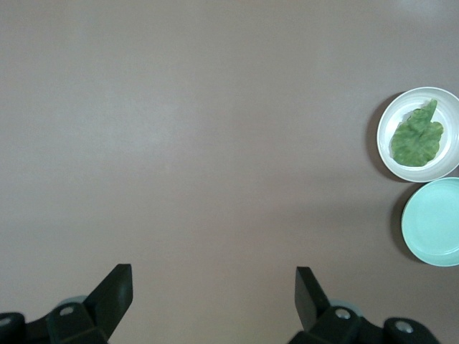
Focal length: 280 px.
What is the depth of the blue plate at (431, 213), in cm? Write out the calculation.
Real size ≈ 18.3 cm
Edges: (430, 182), (430, 264)
Size in pixels = 264 - 182 = 82 px
Distance = focal length · real size / size in pixels = 280 · 18.3 / 82 = 62.5 cm
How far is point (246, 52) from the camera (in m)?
0.583
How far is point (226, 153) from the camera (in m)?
0.606
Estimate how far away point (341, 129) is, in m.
0.599
